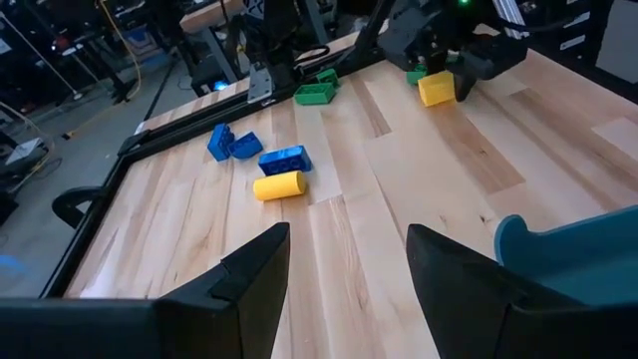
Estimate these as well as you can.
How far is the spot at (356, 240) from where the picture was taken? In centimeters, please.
Estimated at 33.4 cm.
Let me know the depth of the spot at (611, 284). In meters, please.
Looks like 0.226 m.
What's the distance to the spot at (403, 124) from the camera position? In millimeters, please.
Around 444 mm.
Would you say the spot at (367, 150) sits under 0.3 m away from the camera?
No.
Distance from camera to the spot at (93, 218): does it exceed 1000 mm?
No.
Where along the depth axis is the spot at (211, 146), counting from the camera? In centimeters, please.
The depth is 52.5 cm.
